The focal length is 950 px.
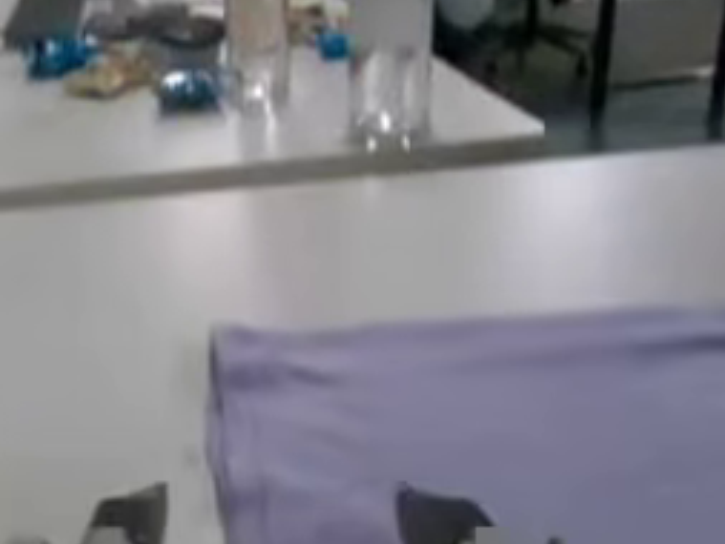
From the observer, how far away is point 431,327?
497 mm

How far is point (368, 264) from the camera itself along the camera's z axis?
564 mm

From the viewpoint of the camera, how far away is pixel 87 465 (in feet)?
1.27

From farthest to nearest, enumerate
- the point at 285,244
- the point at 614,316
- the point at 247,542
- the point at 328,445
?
the point at 285,244 > the point at 614,316 > the point at 328,445 > the point at 247,542

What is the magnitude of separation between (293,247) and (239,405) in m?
0.17

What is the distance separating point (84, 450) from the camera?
396 millimetres

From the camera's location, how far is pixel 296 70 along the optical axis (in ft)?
3.24

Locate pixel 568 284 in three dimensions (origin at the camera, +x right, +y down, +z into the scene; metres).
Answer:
(0.111, 0.007, 0.543)

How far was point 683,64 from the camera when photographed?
3.90 metres

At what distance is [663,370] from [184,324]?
0.775 feet

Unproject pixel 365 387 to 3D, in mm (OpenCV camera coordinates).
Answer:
(0, 54, 445)

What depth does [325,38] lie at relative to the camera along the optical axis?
3.456 ft

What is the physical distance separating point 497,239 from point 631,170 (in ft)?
0.53

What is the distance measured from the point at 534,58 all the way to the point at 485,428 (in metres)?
3.92

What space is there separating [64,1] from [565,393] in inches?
42.63

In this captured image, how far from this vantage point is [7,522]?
0.35 m

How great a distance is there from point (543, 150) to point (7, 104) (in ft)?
1.69

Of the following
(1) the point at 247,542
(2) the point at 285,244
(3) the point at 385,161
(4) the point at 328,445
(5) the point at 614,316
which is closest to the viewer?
(1) the point at 247,542

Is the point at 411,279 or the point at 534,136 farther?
the point at 534,136

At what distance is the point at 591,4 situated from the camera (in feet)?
14.83

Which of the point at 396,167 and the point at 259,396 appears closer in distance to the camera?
the point at 259,396

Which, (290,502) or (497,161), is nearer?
(290,502)

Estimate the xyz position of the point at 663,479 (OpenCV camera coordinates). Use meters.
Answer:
(0.115, 0.081, 0.388)
